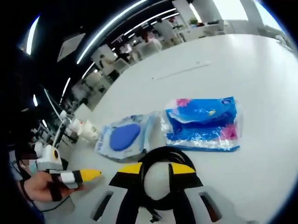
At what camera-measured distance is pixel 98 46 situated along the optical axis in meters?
2.636

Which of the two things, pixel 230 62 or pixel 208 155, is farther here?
pixel 230 62

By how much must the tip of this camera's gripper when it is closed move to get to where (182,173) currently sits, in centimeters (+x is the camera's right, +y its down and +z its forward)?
(1.6, -0.3, -5.0)

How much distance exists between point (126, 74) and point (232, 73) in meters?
0.782

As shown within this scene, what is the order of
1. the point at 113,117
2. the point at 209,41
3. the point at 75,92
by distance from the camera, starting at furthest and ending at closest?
1. the point at 75,92
2. the point at 209,41
3. the point at 113,117

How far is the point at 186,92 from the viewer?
0.240 metres

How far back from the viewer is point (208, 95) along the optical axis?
0.195 m

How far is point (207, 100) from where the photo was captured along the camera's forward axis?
181mm

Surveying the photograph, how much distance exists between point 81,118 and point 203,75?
1.935 meters

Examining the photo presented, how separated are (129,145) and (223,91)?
9.71 inches

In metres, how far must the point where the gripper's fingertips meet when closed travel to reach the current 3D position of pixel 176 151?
0.030

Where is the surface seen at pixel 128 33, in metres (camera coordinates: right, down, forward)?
(-0.805, -2.662, 2.285)

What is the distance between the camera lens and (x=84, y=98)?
3.765 metres

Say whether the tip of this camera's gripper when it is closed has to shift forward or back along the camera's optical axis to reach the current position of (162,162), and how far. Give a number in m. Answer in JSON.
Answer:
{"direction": "forward", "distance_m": 0.028}

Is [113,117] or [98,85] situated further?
[98,85]

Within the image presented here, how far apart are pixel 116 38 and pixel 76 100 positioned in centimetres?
321.3

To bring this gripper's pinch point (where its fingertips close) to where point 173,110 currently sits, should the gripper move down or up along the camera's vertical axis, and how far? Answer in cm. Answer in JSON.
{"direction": "up", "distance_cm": 6.6}

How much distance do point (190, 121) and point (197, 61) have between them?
0.312 meters

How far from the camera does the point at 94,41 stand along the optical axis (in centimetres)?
247.7

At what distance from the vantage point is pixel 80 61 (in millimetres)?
2955

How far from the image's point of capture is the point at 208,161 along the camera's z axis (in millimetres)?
118

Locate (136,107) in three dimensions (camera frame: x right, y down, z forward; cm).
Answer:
(-5.7, -2.7, 31.7)

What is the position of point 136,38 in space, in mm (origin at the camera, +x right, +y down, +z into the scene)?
(-565, -2512, 2426)

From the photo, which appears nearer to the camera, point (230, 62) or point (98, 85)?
point (230, 62)

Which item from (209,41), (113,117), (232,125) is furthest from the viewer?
(209,41)

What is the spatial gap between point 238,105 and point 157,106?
19.7 cm

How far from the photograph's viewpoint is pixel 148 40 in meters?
1.742
